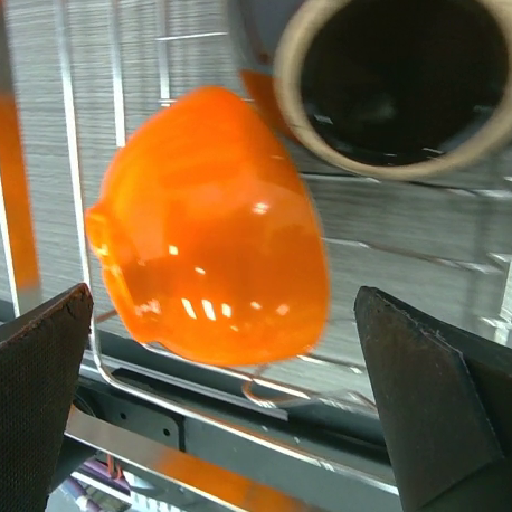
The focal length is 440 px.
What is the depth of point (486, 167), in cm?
19.3
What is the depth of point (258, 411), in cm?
29.6
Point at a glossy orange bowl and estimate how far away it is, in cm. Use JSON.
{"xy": [205, 229], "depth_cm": 13.4}
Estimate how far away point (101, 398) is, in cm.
34.5
